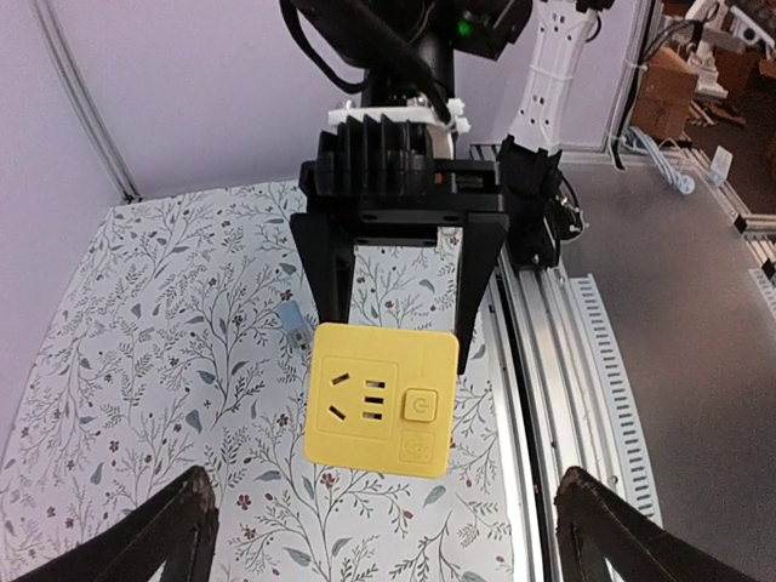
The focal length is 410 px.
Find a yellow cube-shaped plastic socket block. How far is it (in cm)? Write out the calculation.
Location: (381, 397)
Endpoints: (308, 393), (453, 406)
Size in pixels = sqrt((453 - 308)**2 + (406 - 393)**2) = 146 px
Physical size ~ 5.8 cm
Distance = focal length * physical size / size in pixels = 410 * 5.8 / 146 = 16.3 cm
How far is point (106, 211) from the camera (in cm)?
72.4
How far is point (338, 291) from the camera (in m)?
0.209
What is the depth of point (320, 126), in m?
0.714
